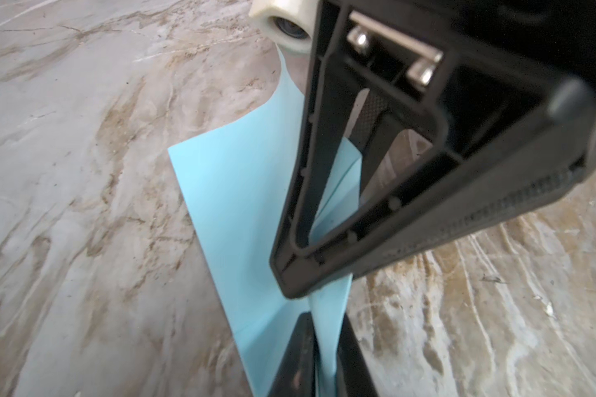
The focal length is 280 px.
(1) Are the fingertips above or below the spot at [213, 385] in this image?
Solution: above
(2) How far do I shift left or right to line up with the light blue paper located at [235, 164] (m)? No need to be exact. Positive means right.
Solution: -0.05
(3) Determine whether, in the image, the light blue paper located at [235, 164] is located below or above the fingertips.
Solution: above
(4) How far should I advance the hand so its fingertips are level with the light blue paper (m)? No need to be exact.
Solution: 0.08
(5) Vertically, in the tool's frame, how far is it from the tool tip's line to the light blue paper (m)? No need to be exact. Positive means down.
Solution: -0.02
